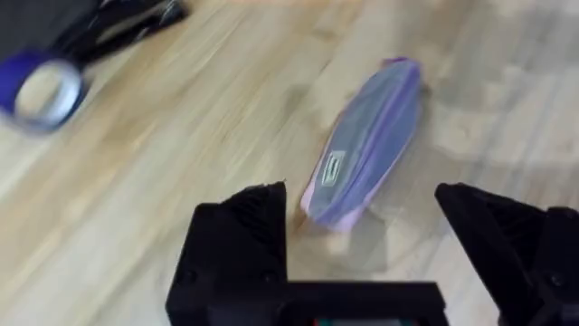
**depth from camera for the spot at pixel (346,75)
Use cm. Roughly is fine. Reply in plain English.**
The z-distance from the camera to the spot at pixel (346,75) is 46 cm.

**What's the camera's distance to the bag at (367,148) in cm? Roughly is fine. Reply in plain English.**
The depth of the bag at (367,148) is 35 cm.

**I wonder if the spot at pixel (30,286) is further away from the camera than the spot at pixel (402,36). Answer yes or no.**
no

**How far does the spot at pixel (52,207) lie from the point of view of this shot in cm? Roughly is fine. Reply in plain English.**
From the look of it, the spot at pixel (52,207) is 40 cm from the camera.

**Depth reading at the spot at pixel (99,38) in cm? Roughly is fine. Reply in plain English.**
Along the camera's viewing axis, the spot at pixel (99,38) is 43 cm out.

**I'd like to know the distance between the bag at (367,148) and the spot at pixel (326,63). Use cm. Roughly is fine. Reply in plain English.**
A string stretched from the bag at (367,148) to the spot at pixel (326,63) would measure 17 cm.

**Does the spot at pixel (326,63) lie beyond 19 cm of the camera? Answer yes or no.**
yes

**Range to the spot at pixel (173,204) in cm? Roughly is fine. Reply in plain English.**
The spot at pixel (173,204) sits 41 cm from the camera.

